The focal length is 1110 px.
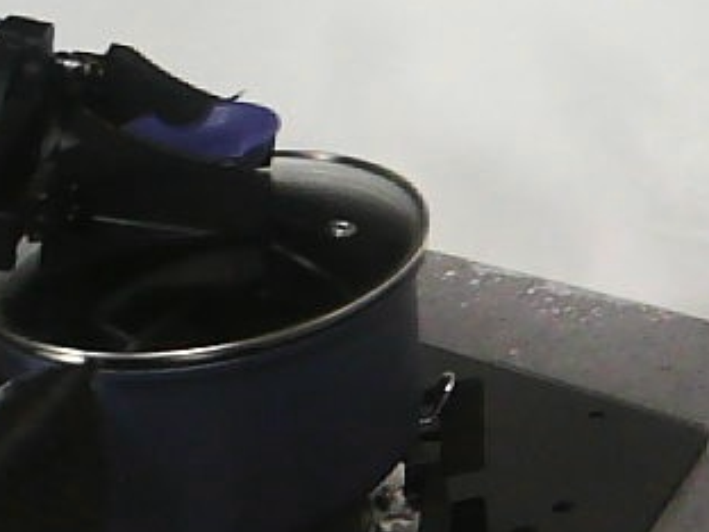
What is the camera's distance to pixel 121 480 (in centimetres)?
39.2

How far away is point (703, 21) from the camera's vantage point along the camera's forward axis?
0.557 meters

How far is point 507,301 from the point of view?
67.3 centimetres

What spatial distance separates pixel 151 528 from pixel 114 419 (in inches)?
1.79

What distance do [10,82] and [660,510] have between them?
324 millimetres

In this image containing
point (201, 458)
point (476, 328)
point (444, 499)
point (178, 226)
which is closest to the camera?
point (201, 458)

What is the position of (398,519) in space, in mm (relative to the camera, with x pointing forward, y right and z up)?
(501, 20, -109)

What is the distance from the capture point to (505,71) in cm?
64.7

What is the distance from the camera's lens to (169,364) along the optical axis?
0.369 metres

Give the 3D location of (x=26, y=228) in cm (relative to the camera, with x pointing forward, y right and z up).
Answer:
(39.6, -11.0, 1.4)

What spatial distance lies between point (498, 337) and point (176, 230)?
0.269 meters

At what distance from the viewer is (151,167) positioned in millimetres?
404

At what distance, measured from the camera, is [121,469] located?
0.390m

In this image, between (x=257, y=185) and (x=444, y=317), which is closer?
(x=257, y=185)

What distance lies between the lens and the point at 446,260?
2.388 ft

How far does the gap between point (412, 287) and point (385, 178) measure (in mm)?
59

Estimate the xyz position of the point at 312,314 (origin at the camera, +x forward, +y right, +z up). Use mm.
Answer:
(396, -14, -17)

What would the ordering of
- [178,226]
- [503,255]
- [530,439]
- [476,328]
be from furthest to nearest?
[503,255] → [476,328] → [530,439] → [178,226]

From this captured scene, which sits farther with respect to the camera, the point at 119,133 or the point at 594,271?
the point at 594,271

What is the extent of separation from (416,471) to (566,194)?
221 millimetres

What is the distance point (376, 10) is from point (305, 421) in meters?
0.359

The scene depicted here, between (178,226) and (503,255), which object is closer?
(178,226)

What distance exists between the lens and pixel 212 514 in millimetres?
399
